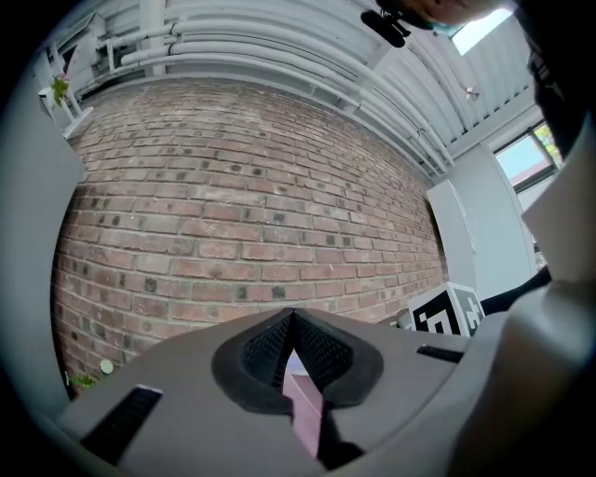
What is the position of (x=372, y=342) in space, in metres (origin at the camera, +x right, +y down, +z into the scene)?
(0.037, 0.051, 0.055)

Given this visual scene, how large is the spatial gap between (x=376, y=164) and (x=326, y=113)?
569 mm

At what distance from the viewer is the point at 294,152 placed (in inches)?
23.24

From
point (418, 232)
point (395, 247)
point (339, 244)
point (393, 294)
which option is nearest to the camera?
point (339, 244)

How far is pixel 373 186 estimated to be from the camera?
763 mm

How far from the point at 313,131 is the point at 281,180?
1.550 ft

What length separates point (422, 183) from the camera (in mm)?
1338

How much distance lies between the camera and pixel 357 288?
0.508m

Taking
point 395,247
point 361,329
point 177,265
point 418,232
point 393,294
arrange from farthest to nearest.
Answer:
point 418,232 → point 395,247 → point 393,294 → point 177,265 → point 361,329

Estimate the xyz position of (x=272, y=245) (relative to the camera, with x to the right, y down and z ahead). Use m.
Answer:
(-0.078, 0.021, 0.431)

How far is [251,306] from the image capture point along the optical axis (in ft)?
1.176

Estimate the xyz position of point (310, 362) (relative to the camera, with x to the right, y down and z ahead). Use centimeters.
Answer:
(0.9, 8.6, 7.9)

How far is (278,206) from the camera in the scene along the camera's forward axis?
479 mm

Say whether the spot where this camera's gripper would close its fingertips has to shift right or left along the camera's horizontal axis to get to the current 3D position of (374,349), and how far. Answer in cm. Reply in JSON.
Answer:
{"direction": "right", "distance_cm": 2.7}

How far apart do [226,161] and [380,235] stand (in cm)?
76.0

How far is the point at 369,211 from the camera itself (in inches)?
26.24

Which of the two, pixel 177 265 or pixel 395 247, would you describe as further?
pixel 395 247

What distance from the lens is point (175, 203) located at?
34.8cm

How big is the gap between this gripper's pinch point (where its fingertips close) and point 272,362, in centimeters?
5.2

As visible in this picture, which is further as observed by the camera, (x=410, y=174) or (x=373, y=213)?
(x=410, y=174)

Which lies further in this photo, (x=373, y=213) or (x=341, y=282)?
(x=373, y=213)

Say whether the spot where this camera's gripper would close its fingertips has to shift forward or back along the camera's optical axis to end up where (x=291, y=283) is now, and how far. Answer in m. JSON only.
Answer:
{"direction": "forward", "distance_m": 0.311}

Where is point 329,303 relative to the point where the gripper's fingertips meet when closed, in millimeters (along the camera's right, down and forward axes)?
(99, 167, 337)

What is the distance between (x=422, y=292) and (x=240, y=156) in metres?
1.246

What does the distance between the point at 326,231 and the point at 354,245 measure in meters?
0.142

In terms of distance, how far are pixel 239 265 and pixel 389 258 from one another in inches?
26.78

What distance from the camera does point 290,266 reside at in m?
0.432
